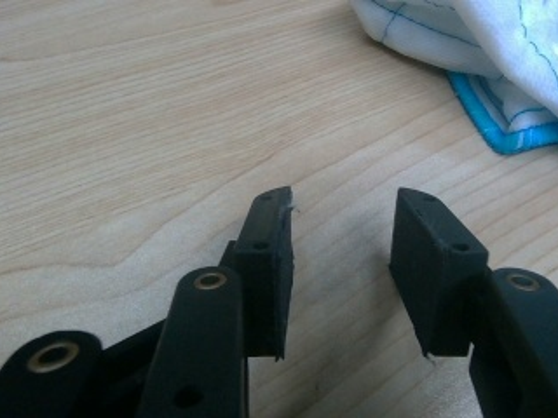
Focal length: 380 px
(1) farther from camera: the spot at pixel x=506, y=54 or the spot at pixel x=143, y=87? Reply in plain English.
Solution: The spot at pixel x=143, y=87, by depth.
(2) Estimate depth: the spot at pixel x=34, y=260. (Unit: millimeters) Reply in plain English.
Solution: I'd say 115 mm.
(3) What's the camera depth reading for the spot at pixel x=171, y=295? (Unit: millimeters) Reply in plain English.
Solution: Close to 107 mm.
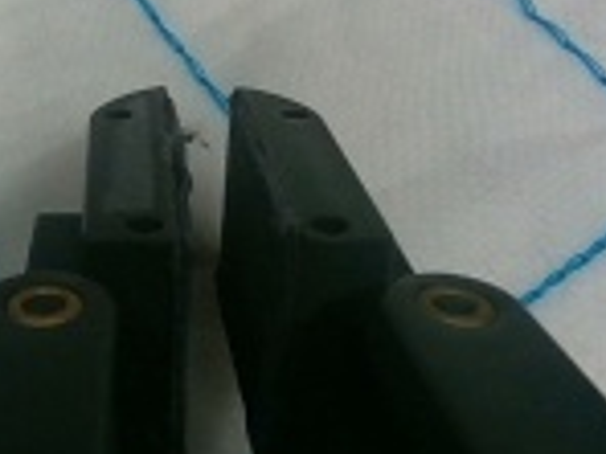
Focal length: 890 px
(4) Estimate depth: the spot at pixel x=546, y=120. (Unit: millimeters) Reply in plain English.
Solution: I'd say 131 mm.
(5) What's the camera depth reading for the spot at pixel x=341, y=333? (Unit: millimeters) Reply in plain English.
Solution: Close to 79 mm.
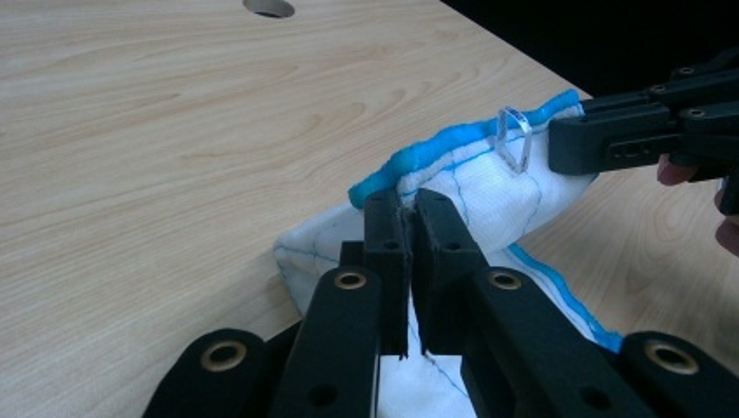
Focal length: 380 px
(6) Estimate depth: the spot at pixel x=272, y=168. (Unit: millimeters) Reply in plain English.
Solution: I'd say 229 mm.
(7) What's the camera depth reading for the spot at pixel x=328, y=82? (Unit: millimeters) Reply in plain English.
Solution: Close to 306 mm.
